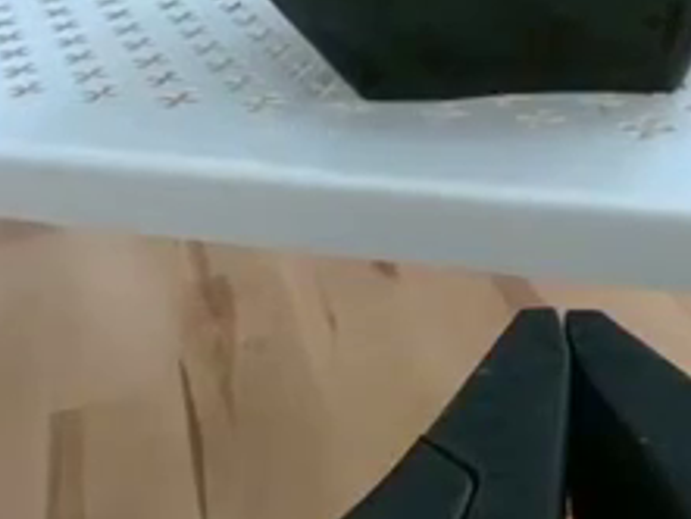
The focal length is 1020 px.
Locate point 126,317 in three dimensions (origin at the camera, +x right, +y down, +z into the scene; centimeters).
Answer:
(-8.1, 2.1, 40.4)

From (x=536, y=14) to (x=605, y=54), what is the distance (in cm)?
1.4

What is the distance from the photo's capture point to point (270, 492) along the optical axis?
313 millimetres

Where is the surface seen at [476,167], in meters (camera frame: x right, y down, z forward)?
(0.019, -0.013, 0.144)

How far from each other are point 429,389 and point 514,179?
209 mm

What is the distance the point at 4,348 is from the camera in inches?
15.66

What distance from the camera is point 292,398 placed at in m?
0.35

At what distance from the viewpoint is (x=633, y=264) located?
0.434ft

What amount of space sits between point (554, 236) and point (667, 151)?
0.02 meters

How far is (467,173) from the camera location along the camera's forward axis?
142 mm

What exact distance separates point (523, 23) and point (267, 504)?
0.20m

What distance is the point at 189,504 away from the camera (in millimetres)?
314

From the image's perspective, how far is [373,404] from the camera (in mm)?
339

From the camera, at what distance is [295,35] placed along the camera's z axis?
201mm

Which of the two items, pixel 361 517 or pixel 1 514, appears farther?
pixel 1 514

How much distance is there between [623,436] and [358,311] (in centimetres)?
30.9

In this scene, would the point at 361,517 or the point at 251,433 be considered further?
the point at 251,433

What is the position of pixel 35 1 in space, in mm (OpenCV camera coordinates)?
(-69, -59, 239)

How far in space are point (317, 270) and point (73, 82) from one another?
8.93 inches

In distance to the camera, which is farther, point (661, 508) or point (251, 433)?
point (251, 433)

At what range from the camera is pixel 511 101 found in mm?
161
